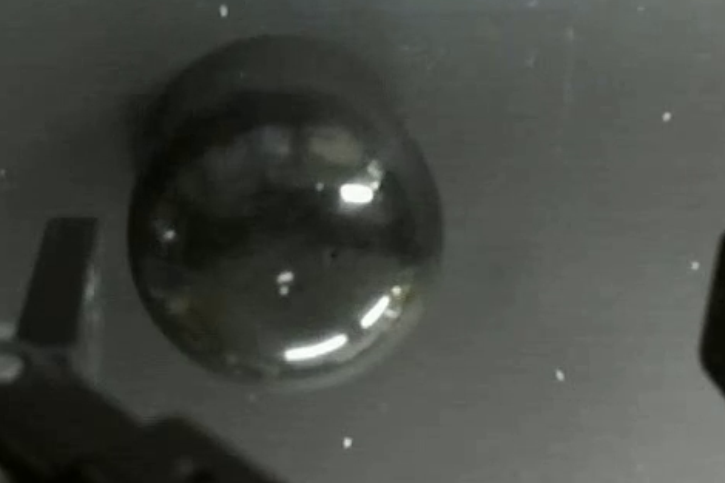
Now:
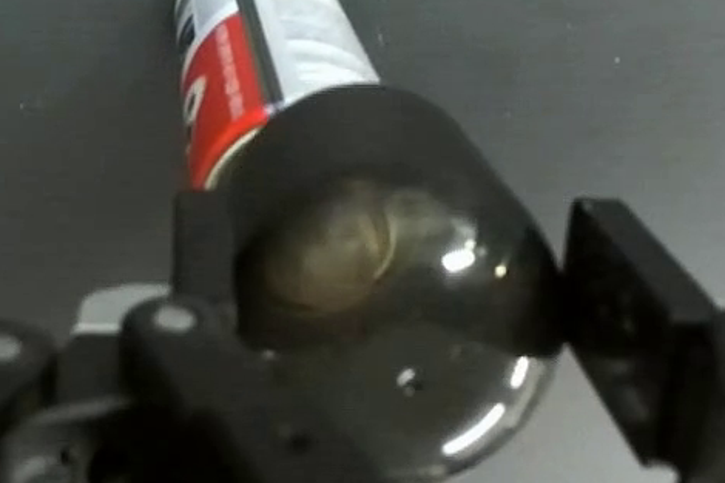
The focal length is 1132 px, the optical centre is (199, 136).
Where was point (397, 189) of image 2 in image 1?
moved
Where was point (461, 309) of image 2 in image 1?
moved
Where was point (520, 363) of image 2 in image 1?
moved
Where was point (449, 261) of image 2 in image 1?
moved
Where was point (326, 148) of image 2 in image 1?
moved
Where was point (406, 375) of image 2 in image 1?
moved
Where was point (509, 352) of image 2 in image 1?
moved
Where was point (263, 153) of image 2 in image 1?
moved
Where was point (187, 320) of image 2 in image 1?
on the gripper
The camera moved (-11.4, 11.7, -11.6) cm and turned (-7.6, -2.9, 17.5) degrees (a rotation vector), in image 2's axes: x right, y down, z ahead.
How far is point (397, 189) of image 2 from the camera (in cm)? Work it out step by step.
Same point in image 1: it moved, so can't triangulate
Depth by eye ≈ 16.6 cm
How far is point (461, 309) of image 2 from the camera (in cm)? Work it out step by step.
Same point in image 1: it moved, so can't triangulate
Depth by eye ≈ 16.2 cm
